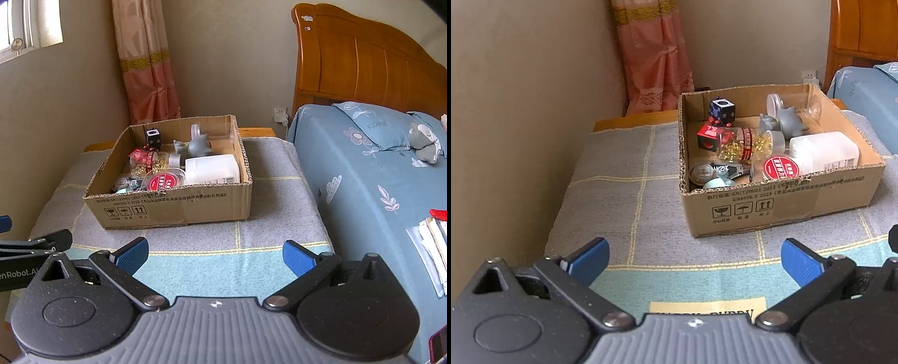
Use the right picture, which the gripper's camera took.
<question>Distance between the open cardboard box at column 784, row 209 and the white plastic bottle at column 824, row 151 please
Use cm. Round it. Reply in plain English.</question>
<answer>The 3D distance between the open cardboard box at column 784, row 209 and the white plastic bottle at column 824, row 151 comes to 10 cm.</answer>
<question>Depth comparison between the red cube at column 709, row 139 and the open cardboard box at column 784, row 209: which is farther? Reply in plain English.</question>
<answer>Out of the red cube at column 709, row 139 and the open cardboard box at column 784, row 209, the one further from the camera is the red cube.</answer>
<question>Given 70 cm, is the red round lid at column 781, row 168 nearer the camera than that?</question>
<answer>Yep</answer>
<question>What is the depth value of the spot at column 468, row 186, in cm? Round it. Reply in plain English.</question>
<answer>The range from the camera to the spot at column 468, row 186 is 26 cm.</answer>
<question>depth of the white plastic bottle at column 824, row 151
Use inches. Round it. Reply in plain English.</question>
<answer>Seen from the camera, the white plastic bottle at column 824, row 151 lies at a depth of 12 in.</answer>
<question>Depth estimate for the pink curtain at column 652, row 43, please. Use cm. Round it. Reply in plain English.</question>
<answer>The pink curtain at column 652, row 43 appears at a camera distance of 84 cm.</answer>
